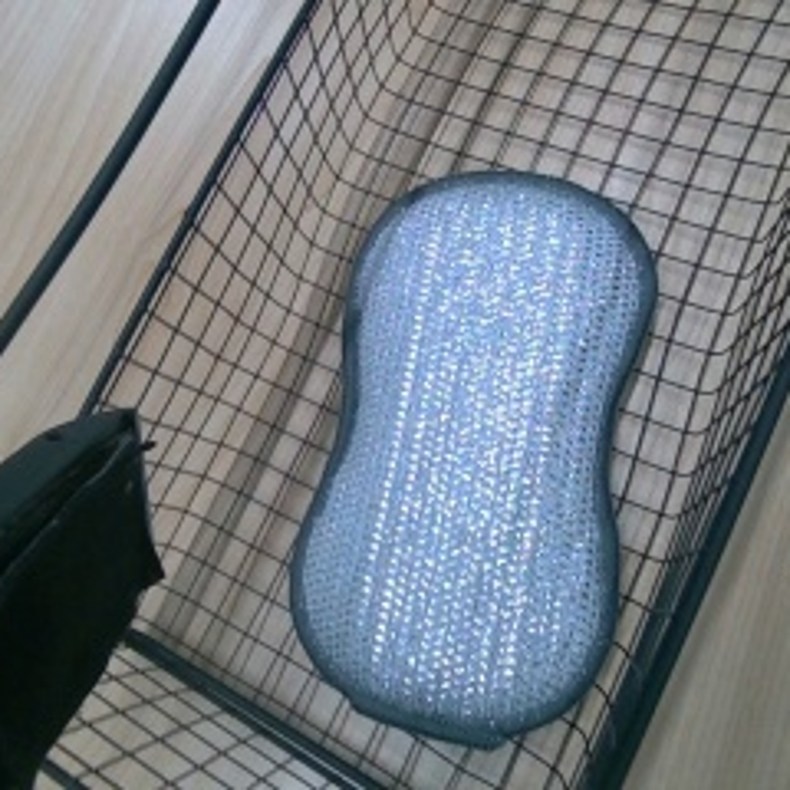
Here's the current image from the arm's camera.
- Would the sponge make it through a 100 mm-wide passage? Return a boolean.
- True
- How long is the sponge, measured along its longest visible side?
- 166 mm
